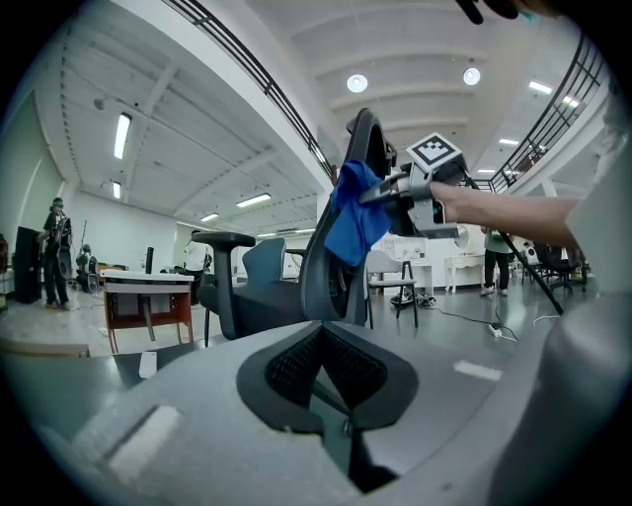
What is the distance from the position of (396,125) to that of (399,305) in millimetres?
6852

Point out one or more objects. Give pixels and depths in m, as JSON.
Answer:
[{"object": "blue cloth", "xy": [355, 212], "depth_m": 0.285}]

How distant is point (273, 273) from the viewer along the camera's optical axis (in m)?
1.058

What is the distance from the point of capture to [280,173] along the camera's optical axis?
303.3 cm

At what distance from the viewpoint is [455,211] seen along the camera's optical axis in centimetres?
16.9

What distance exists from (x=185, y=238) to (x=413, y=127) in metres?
10.393

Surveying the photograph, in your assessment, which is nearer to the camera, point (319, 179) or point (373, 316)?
point (373, 316)

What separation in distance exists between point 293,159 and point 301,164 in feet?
0.610

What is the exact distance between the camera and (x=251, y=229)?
626.3 centimetres

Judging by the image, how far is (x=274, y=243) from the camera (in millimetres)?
1235

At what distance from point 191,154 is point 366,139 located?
3.469 m

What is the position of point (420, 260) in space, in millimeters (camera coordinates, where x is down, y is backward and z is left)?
(206, -2704, -2080)

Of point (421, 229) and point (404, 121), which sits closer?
point (421, 229)

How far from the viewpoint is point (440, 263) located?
2832mm

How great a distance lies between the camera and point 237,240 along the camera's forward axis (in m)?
0.318

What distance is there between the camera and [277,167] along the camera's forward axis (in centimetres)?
282.8

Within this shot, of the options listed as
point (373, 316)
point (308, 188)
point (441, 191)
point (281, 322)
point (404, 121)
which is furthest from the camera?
point (404, 121)

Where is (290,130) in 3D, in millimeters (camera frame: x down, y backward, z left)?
(-1929, -2013, 442)
